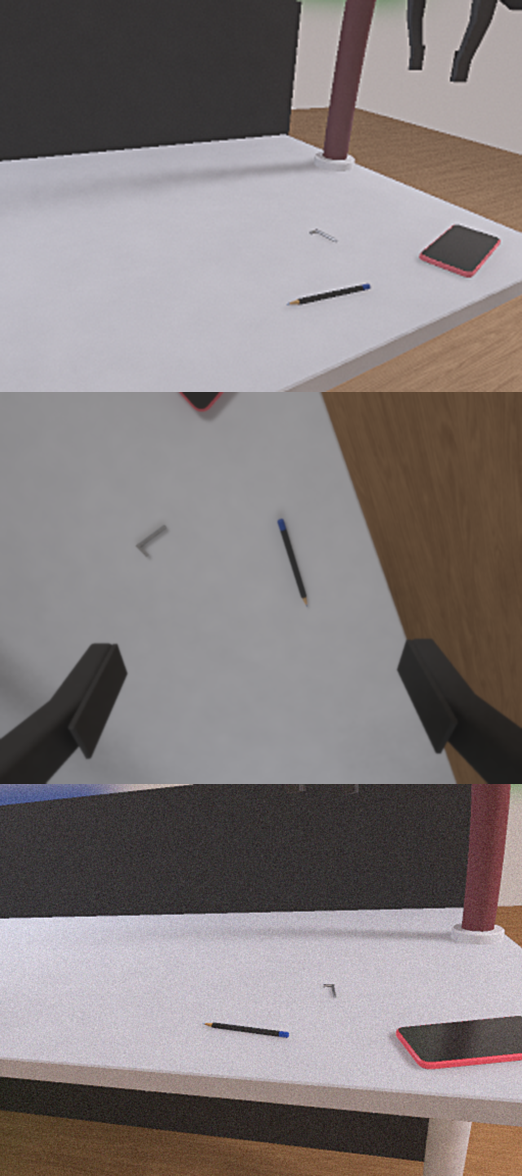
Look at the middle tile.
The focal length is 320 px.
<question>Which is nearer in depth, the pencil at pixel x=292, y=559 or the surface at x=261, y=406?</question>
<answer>surface at x=261, y=406</answer>
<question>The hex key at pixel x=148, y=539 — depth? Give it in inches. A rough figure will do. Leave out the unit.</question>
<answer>14</answer>
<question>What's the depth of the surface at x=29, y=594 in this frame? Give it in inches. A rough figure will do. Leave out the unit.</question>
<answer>15</answer>
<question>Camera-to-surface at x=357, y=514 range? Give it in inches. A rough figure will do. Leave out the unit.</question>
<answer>14</answer>
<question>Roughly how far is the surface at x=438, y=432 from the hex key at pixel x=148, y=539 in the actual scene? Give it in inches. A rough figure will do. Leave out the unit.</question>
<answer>45</answer>
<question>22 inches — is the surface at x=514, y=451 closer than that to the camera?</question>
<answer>no</answer>
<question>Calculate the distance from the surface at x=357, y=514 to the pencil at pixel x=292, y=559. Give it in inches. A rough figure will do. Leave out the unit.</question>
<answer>3</answer>
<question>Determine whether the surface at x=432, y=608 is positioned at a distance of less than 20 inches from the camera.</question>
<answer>no</answer>
